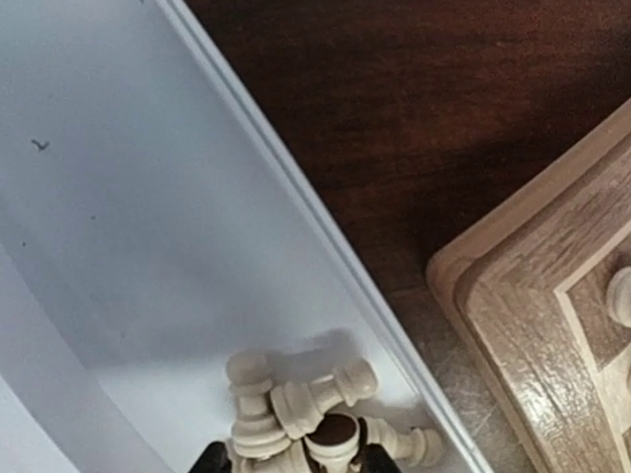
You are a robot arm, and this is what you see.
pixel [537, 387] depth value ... 4.3 in
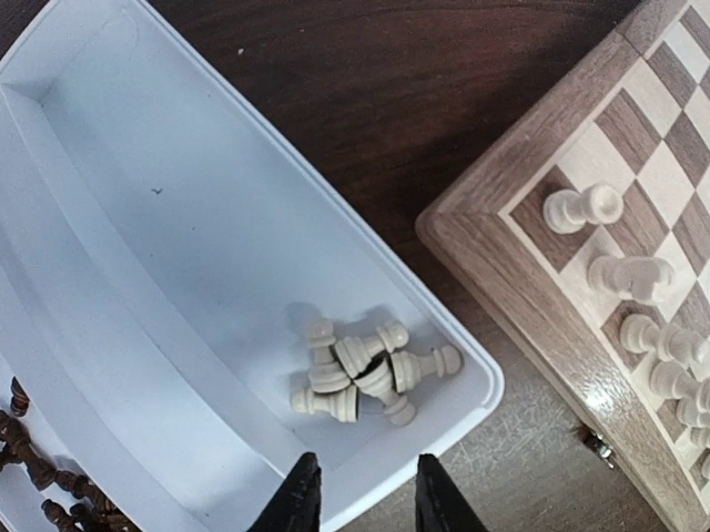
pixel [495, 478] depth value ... 6.2 in
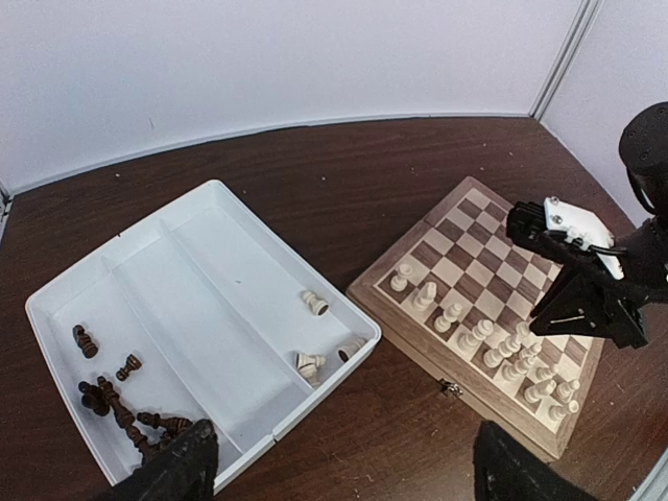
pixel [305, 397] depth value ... 12.0 in
